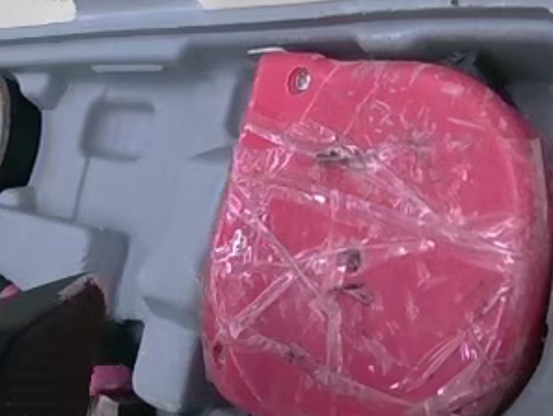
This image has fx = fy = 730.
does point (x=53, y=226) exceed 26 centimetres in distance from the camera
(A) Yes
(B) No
(B)
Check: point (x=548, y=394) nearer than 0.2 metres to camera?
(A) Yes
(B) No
(A)
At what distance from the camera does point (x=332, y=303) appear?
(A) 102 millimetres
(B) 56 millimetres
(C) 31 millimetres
(A)
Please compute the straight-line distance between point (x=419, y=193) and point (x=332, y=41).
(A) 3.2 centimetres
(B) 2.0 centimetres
(A)
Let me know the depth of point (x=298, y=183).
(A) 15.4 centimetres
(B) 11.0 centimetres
(B)
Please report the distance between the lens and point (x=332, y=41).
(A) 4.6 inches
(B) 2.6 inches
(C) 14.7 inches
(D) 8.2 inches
(A)
